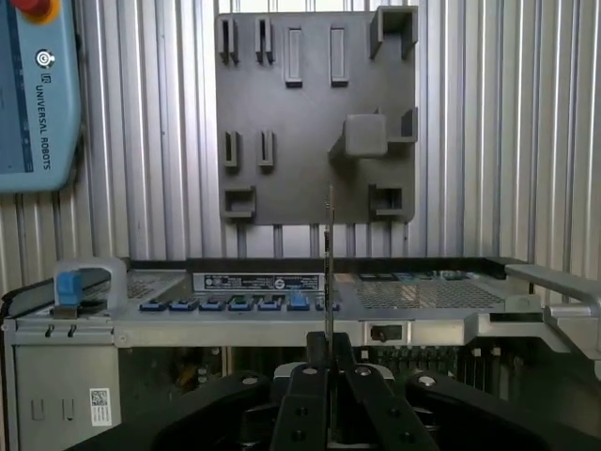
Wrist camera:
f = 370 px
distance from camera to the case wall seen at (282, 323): 23 cm
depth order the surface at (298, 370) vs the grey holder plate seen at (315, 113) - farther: The grey holder plate seen at (315, 113)
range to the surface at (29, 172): 36 cm
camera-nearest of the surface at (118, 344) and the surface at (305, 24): The surface at (118, 344)
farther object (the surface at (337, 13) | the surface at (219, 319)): The surface at (337, 13)
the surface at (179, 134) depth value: 39 cm
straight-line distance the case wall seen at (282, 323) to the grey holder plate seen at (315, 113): 24 cm
